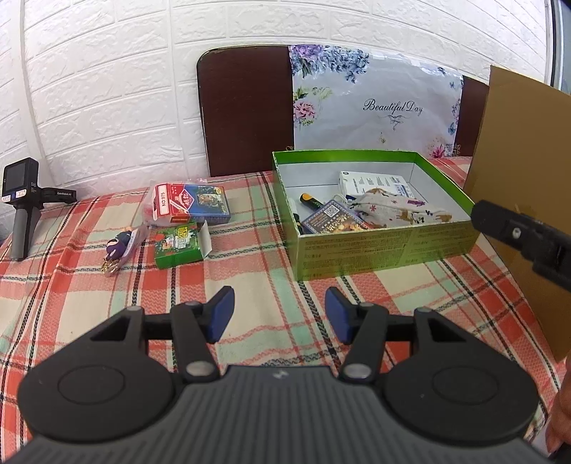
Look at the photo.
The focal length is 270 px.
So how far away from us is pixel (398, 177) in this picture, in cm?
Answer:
41.9 centimeters
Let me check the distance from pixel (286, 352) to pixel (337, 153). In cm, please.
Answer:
32.3 centimeters
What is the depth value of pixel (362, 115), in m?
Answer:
0.500 meters
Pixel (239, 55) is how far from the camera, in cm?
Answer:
38.7 centimeters
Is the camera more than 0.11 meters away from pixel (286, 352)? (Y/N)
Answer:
Y
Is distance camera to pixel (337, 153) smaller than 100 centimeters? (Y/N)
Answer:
Y
